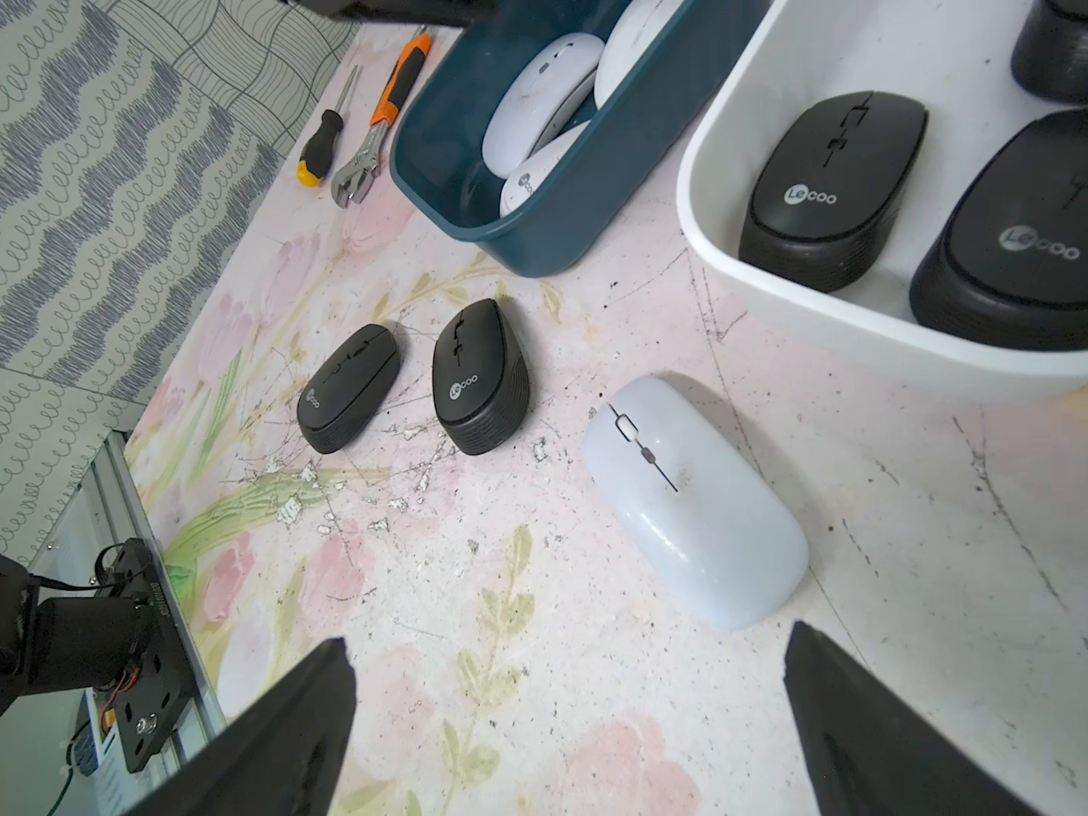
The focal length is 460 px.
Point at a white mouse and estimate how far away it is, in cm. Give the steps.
Location: (552, 86)
Opposite edges: (487, 167), (593, 35)
Apparent span = sqrt((593 - 487)**2 + (167 - 35)**2) = 169 px
Physical span ~ 11.4 cm
Distance = focal length * physical span / apparent span = 460 * 11.4 / 169 = 31.0 cm
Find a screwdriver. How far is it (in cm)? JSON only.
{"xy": [316, 157], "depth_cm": 48.0}
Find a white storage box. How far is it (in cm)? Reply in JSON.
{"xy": [923, 49], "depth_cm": 21.8}
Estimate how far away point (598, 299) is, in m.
0.27
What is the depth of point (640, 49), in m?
0.27
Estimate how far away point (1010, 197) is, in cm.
15.9
